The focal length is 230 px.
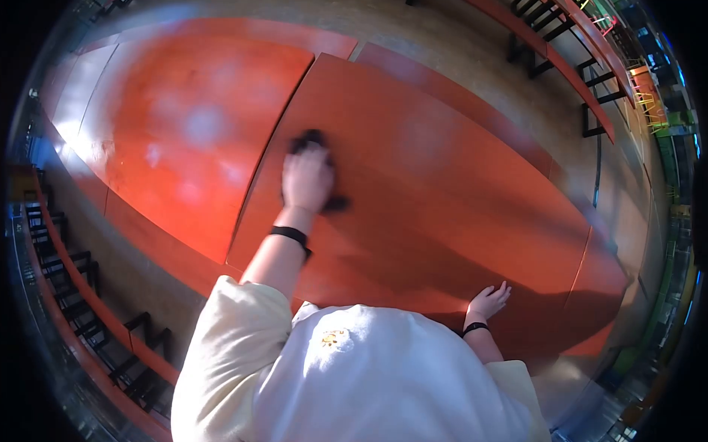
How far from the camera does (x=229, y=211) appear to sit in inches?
24.71

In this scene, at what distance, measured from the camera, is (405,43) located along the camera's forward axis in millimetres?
1207

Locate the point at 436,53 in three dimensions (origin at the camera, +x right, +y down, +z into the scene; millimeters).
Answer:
(576, -1175, 1230)

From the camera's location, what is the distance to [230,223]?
0.594m

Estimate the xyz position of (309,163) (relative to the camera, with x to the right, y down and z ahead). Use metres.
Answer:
(-0.094, -0.120, 0.466)

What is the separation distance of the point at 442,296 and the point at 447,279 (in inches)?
1.93

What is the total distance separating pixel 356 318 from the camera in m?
0.266

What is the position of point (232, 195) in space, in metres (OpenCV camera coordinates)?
(-0.397, -0.081, 0.676)

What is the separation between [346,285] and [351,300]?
0.138ft

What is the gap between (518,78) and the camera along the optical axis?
118.6cm

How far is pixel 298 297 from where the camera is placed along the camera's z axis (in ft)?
1.877

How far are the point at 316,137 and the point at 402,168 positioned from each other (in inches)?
8.33

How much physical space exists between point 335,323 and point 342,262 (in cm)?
29.2

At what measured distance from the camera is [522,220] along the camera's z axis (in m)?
0.520

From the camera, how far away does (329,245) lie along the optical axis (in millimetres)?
547

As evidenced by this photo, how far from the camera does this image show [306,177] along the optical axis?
1.512 feet
